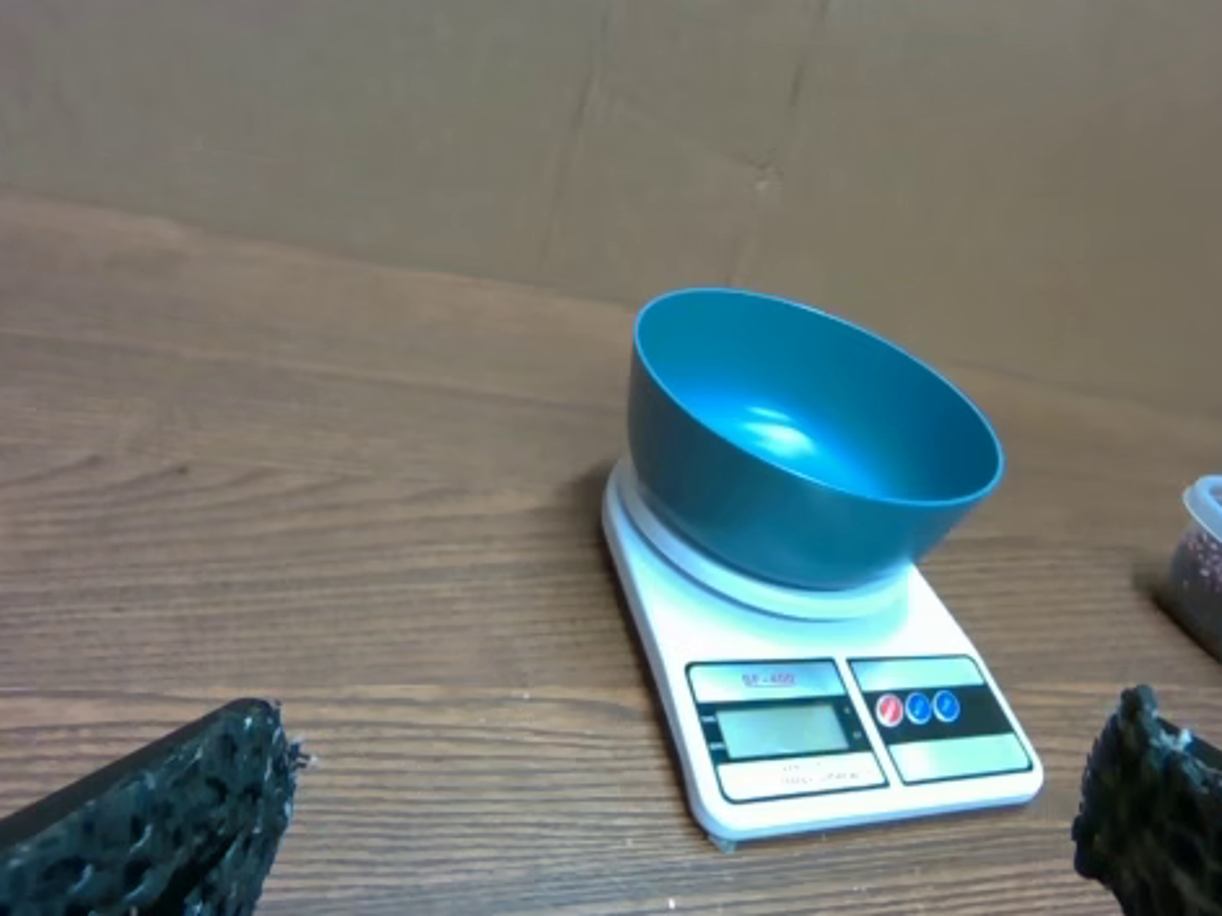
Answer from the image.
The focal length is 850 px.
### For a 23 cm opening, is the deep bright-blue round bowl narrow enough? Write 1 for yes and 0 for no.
1

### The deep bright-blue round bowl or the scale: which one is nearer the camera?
The scale

